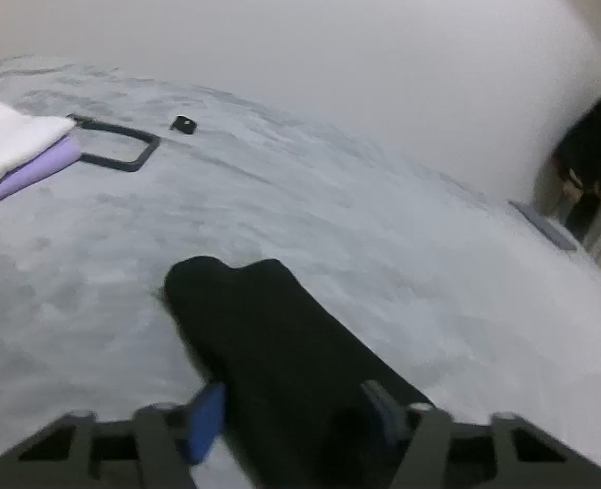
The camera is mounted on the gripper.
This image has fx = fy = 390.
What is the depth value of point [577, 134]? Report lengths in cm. ~173.8 cm
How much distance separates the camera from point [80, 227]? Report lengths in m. ~0.217 m
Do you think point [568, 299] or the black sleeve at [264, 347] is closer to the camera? the black sleeve at [264, 347]
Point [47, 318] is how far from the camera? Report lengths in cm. ~14.9 cm
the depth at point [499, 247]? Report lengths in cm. ~59.1 cm
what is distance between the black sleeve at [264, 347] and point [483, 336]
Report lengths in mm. ~206 mm
